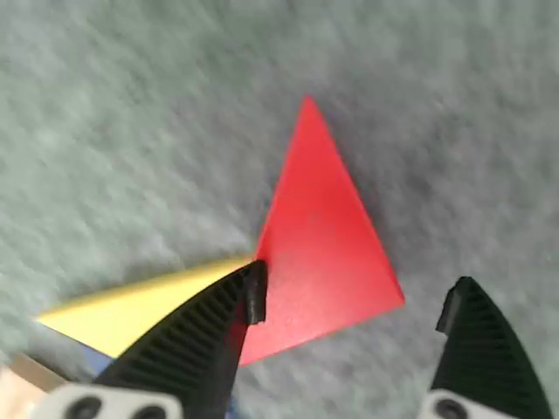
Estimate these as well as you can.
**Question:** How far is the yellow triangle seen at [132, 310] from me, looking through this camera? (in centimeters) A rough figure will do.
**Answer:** About 14 cm.

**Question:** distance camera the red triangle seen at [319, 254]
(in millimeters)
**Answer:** About 121 mm.

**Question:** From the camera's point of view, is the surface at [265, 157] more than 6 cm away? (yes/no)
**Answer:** Yes.

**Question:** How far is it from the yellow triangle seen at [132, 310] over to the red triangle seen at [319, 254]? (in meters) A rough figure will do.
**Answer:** About 0.07 m.

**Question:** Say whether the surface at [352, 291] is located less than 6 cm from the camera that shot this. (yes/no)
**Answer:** No.

